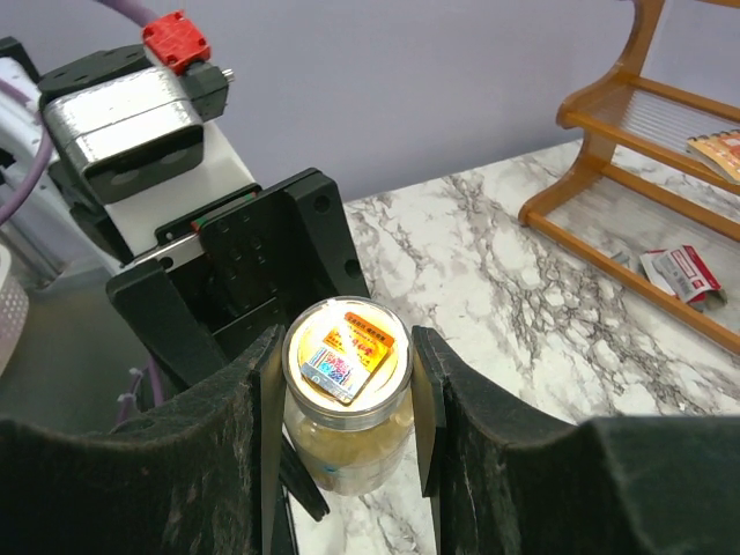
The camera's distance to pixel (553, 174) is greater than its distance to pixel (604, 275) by 148 mm.
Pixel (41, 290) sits 660 mm from the camera.
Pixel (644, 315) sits 526 mm from the camera.
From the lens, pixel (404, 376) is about 133 mm away.
